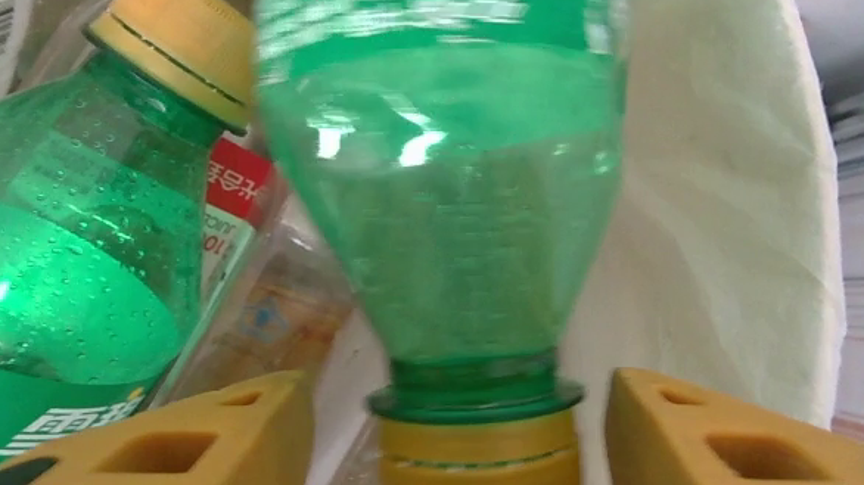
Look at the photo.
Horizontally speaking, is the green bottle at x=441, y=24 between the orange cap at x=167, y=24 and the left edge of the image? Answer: no
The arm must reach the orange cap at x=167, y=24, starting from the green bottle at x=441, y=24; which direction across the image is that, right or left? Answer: left
